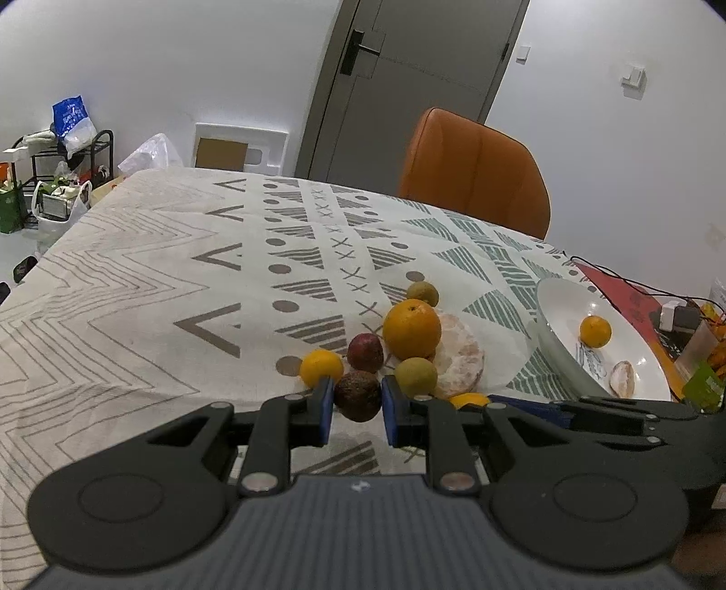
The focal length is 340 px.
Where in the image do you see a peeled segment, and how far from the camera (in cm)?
[622,379], 25.9 cm

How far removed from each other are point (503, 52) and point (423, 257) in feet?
5.654

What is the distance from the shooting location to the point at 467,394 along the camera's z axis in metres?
0.199

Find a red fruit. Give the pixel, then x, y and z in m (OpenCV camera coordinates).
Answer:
(365, 352), at (0.004, 0.030, 0.207)

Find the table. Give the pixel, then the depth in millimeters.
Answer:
(137, 281), 211 millimeters

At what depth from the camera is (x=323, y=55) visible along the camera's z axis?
1.231m

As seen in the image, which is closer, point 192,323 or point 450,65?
point 192,323

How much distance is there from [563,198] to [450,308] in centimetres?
112.8

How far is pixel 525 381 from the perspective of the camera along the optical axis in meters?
0.250

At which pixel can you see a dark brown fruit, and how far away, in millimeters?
(358,395), 134 millimeters

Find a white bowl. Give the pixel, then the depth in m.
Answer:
(559, 308), 0.339 m

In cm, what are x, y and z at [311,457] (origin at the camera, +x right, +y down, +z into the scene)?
(-2.5, 8.0, 16.0)

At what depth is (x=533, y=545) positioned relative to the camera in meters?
0.039

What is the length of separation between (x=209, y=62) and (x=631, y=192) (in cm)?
176.4

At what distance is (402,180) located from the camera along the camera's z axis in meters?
0.655

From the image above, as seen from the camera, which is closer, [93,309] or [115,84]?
[93,309]

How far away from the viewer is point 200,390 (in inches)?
6.58

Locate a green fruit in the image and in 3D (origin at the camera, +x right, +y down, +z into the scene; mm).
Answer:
(415, 377), at (34, 45, 200)

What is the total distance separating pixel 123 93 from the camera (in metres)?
1.090

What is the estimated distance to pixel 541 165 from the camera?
1189 millimetres

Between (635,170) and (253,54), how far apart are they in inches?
62.75

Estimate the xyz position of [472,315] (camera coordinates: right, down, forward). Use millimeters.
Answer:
(104, 11, 300)

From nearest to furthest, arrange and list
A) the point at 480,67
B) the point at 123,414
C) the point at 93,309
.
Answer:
the point at 123,414
the point at 93,309
the point at 480,67
